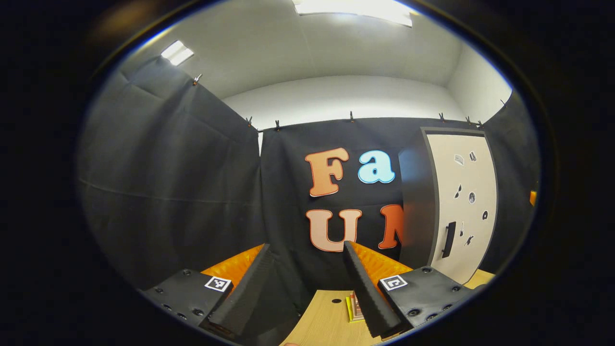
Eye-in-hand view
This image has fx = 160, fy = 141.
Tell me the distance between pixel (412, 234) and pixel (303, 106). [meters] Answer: 1.918
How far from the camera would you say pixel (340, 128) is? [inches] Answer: 39.8
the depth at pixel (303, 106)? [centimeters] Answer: 182.0
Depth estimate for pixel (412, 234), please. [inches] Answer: 19.9
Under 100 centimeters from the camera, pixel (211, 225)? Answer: yes
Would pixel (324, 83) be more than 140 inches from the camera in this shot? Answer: no
